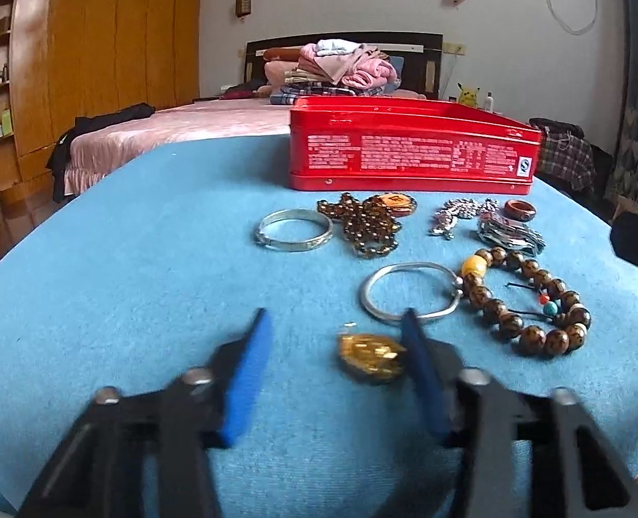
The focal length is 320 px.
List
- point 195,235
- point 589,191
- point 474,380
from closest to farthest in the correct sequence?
point 474,380
point 195,235
point 589,191

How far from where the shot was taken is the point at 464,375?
0.240 ft

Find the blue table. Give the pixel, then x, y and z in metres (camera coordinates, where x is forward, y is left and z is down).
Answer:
(153, 274), at (0.163, 0.094, 0.009)

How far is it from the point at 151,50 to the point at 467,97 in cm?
317.3

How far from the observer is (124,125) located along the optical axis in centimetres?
130.0

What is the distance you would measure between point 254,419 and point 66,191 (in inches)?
78.38

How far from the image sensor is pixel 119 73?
2363mm

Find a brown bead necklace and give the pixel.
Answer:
(368, 223)

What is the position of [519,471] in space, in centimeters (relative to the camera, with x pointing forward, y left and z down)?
(6.7, -5.9, 6.7)

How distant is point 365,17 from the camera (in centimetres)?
208.2

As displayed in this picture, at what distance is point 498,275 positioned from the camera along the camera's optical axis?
158 mm

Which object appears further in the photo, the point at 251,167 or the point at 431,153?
the point at 251,167

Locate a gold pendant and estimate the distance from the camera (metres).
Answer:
(370, 357), 0.108 metres

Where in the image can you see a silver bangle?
(410, 289)

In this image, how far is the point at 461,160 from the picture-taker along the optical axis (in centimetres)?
25.2

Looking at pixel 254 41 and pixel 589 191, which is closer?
pixel 589 191

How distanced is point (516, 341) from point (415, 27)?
2.69 m

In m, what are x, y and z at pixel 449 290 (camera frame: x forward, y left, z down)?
(0.151, -0.065, 0.016)

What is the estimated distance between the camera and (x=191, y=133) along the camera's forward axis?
781 mm

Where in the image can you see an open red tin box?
(413, 149)

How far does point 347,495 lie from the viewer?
0.231 feet

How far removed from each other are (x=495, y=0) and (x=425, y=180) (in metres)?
2.53

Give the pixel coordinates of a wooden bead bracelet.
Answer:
(527, 306)
